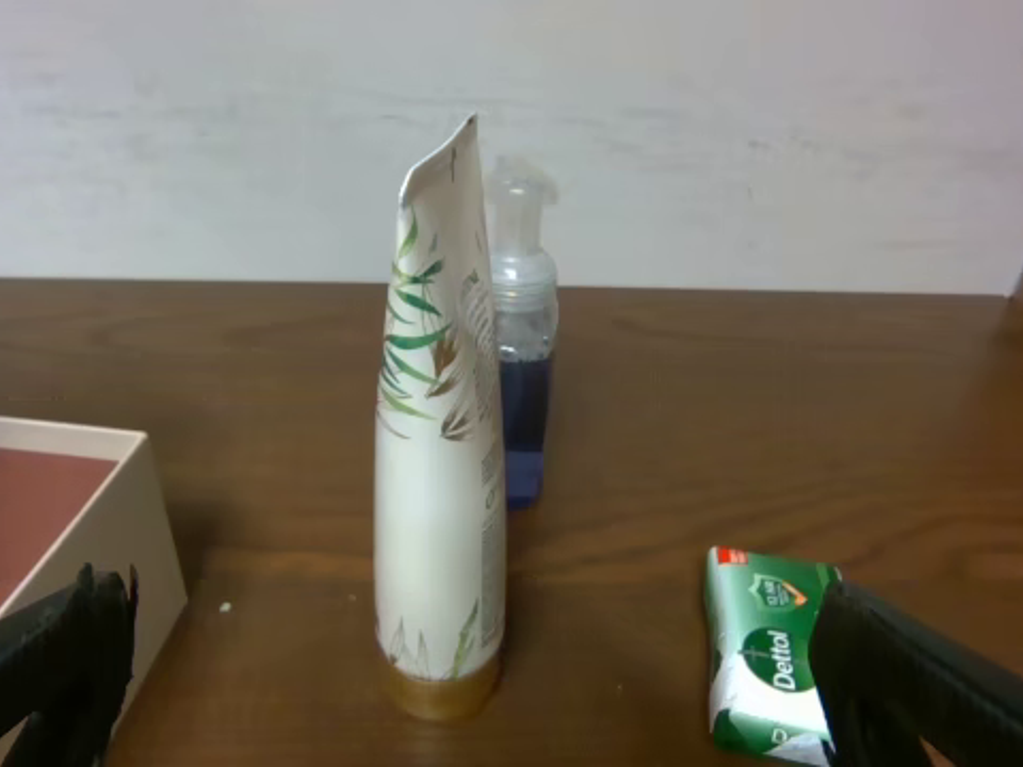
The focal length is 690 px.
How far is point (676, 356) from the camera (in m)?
0.518
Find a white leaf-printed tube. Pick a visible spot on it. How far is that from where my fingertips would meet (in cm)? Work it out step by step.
Where the fingertips would meet: at (467, 634), depth: about 9.5 cm
White leaf-printed tube: at (440, 427), depth: about 19.9 cm
Ahead = object depth - fingertip depth = 19.9 - 9.5 = 10.4 cm
Right of the fingertips: about -0.8 cm
Down from the fingertips: about -2.1 cm
Distance = sqrt(ahead^2 + right^2 + down^2) = sqrt(10.4^2 + (-0.8)^2 + (-2.1)^2) = 10.6 cm
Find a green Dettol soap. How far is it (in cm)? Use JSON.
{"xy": [766, 589], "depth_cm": 29.0}
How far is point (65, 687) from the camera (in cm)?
8.2
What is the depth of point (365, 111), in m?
0.535
